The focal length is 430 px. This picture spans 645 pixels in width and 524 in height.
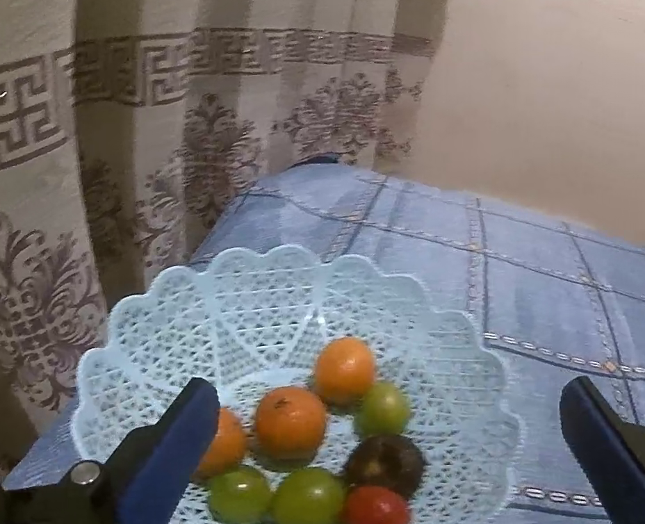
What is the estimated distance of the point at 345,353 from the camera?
242mm

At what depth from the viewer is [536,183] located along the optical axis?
106.0 centimetres

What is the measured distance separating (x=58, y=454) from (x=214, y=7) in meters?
0.390

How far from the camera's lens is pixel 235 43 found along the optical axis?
1.262ft

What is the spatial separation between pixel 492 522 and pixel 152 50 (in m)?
0.347

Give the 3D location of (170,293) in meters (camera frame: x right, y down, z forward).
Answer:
(-0.092, 0.019, 0.246)

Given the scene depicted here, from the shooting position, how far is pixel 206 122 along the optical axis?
423 mm

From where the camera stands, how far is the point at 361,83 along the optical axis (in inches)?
27.06

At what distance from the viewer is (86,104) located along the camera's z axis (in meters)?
0.270

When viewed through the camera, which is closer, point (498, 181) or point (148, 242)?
point (148, 242)

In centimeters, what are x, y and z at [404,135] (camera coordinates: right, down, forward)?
(21.9, -34.8, 111.8)

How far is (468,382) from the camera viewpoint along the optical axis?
222mm

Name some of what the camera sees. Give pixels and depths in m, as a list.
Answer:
- fruit-filled basket (460, 350): 0.236 m

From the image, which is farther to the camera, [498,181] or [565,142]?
[498,181]

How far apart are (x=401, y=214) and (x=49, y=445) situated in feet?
1.294

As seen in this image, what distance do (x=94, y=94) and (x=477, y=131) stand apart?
3.341ft

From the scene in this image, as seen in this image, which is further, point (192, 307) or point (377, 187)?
point (377, 187)

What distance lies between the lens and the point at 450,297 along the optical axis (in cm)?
34.0
